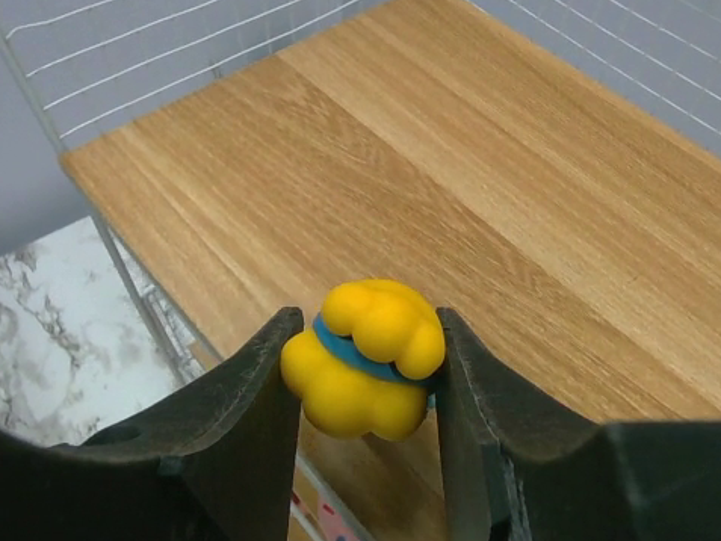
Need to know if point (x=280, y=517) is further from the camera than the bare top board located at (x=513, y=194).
no
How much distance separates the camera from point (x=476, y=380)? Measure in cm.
9.4 cm
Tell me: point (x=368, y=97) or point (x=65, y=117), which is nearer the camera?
point (x=368, y=97)
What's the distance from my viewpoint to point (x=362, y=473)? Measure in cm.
15.5 cm
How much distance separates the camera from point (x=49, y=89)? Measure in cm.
62.2 cm
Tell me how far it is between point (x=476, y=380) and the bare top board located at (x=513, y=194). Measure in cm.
12.7 cm
